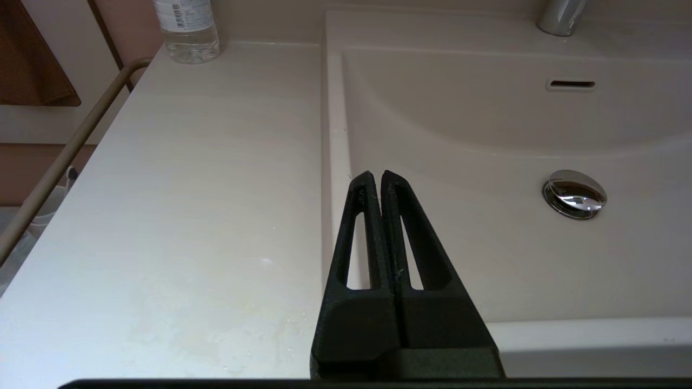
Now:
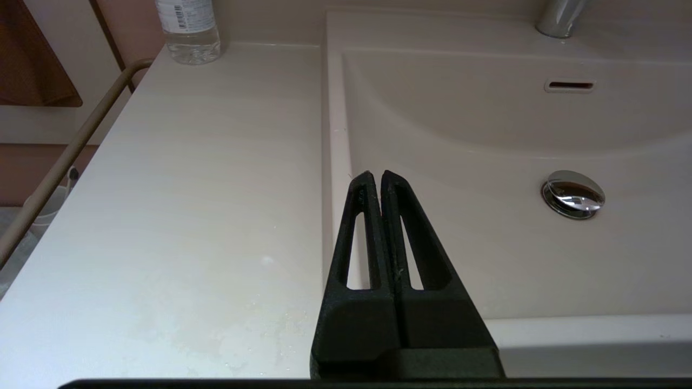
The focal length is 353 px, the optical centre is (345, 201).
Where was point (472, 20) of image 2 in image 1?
[472, 18]
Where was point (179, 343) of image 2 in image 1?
[177, 346]
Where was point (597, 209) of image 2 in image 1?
[598, 209]
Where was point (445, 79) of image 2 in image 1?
[446, 78]
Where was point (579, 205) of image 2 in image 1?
[580, 205]
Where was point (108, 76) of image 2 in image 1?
[107, 75]
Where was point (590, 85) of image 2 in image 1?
[592, 84]
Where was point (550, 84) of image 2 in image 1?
[552, 83]
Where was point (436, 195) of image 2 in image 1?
[436, 195]
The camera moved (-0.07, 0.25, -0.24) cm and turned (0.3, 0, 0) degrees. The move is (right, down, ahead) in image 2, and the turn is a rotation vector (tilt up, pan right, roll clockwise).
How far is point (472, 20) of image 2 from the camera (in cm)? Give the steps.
Same point in image 1: (472, 18)
Lens distortion: small
Corrected for the turn = (472, 18) rotated by (-0.3, 0, 0) degrees = (472, 20)
Disparity in x = 472 − 472 = 0 px, too small to triangulate
Depth by eye ≈ 48.6 cm
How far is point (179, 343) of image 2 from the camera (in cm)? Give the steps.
Same point in image 1: (177, 346)
Lens distortion: small
Corrected for the turn = (177, 346) rotated by (-0.3, 0, 0) degrees = (177, 348)
Disparity in y = 348 − 343 = 5 px, too small to triangulate
Depth by eye ≈ 23.4 cm
